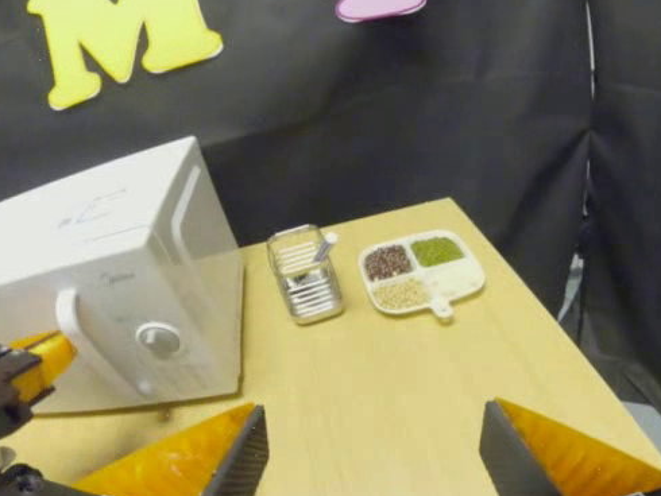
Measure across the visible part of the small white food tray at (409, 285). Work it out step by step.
Real size ≈ 16.6 cm
Opposite edges: (367, 294), (479, 263)
Apparent size = √((479 - 367)² + (294 - 263)²) = 116 px
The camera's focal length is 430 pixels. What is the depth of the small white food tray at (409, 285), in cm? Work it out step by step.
Distance from the camera = focal length · real size / apparent size = 430 · 16.6 / 116 = 61.5 cm
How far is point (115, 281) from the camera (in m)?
0.34
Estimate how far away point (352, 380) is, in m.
0.47
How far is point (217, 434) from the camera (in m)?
0.12
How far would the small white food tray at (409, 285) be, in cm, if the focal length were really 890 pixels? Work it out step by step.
Distance from the camera = focal length · real size / apparent size = 890 · 16.6 / 116 = 127.4 cm
